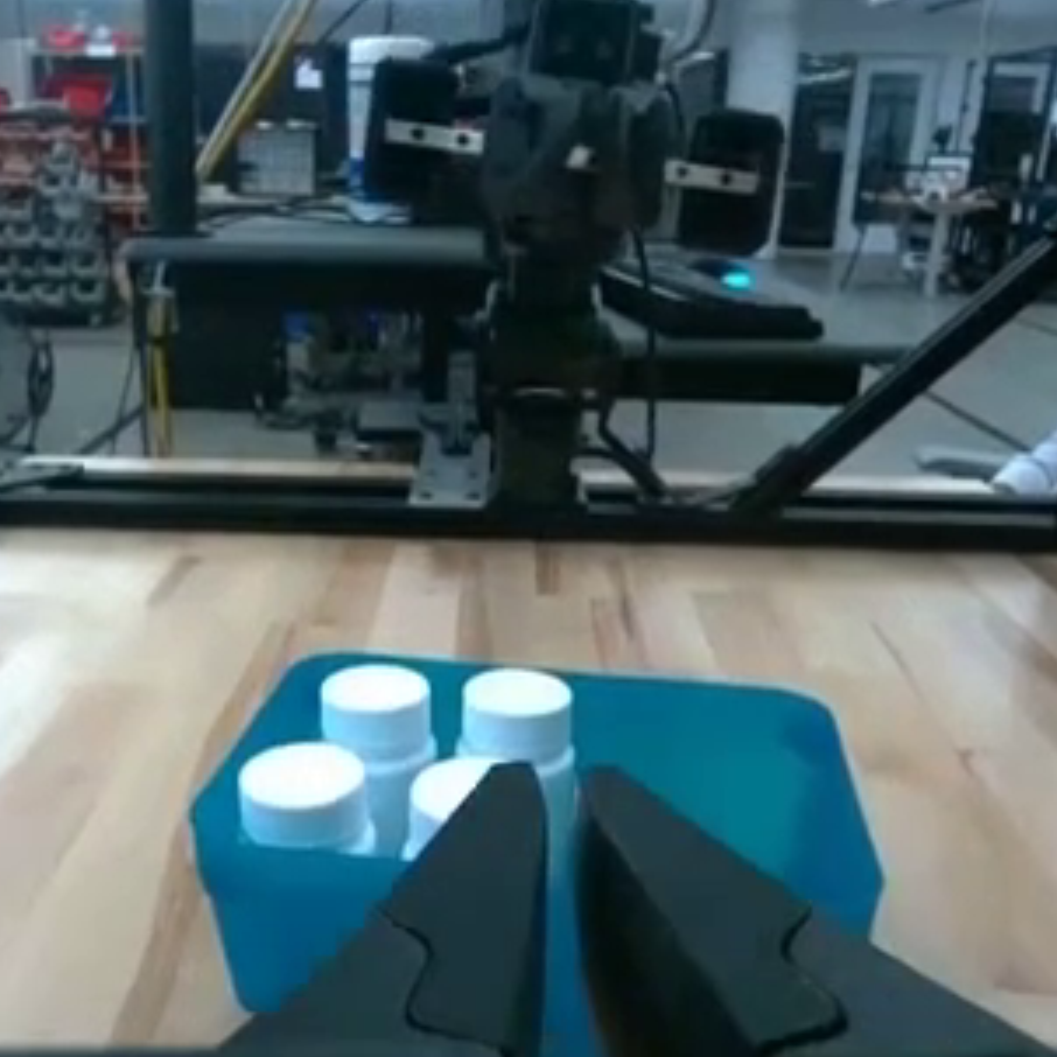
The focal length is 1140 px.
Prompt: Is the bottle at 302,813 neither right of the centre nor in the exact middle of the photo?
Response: yes

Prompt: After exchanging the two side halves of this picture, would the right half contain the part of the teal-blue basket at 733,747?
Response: no

